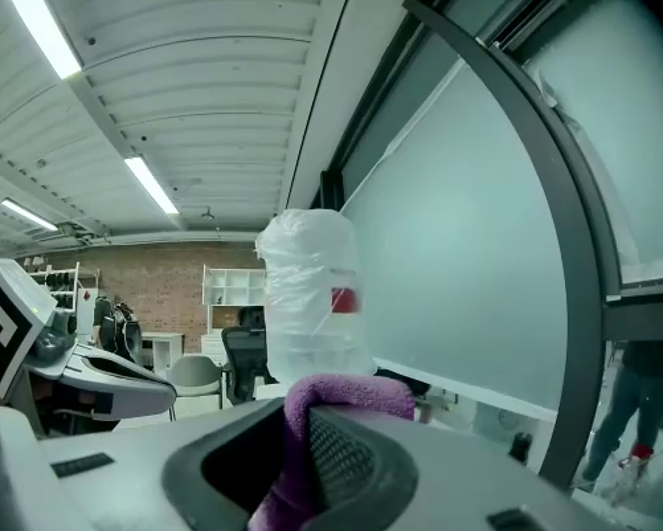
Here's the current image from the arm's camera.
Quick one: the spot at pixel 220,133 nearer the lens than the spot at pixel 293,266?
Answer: No.
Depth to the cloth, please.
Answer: Around 7.4 centimeters.
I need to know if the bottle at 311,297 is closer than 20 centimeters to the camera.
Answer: No.
